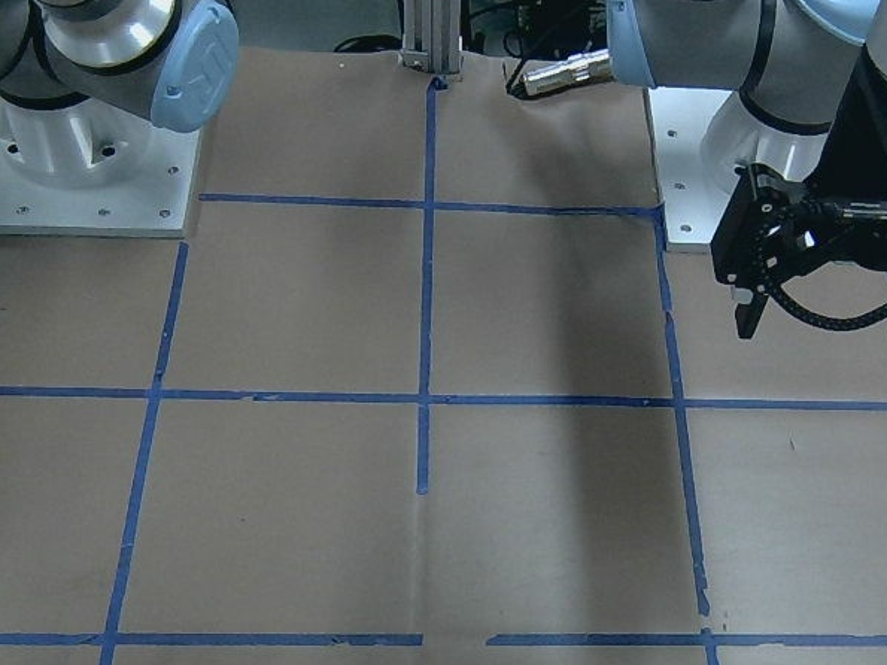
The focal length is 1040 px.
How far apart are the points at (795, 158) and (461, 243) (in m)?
0.349
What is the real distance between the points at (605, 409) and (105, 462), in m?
0.454
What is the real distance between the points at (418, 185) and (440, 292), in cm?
14.7
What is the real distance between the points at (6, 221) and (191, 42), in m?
0.311
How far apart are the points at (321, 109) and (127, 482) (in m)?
0.497
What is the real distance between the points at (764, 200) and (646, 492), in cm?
45.1
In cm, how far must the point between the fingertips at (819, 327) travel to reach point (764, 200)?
11.8
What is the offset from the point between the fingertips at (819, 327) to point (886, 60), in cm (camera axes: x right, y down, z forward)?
-1.8, -9.1, -15.5
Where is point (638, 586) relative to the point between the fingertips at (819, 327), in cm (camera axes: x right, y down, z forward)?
-6.7, 17.8, 28.3
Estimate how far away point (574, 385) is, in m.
0.986
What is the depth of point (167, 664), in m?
0.833
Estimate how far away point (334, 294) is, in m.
1.030
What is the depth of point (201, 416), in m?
0.948
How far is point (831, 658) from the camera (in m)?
0.863
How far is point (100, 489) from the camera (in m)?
0.906
